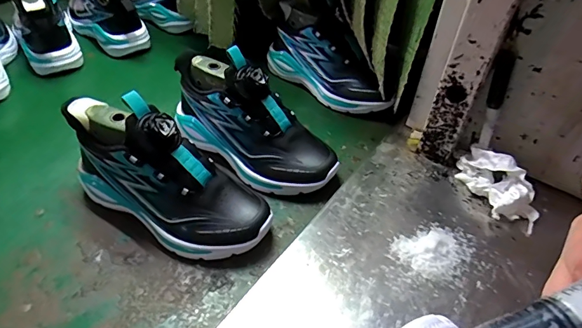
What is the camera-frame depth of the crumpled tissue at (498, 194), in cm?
45.1
